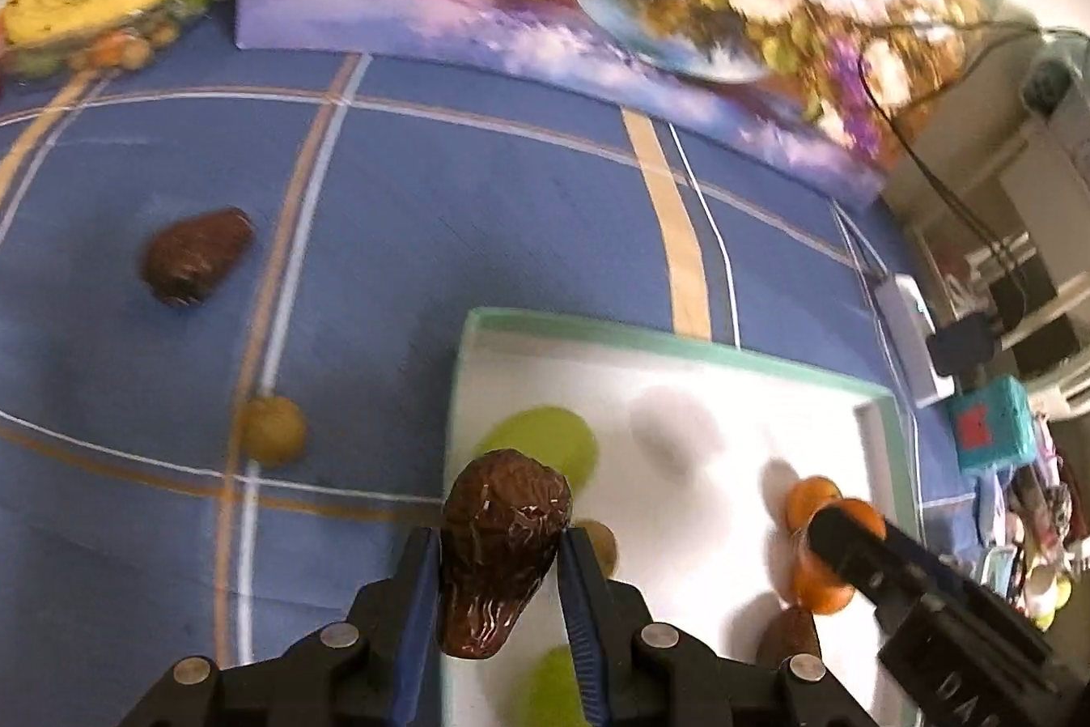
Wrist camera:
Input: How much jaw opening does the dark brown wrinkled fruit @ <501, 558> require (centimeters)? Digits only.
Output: 3
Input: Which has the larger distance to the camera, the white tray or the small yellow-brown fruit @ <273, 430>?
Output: white tray
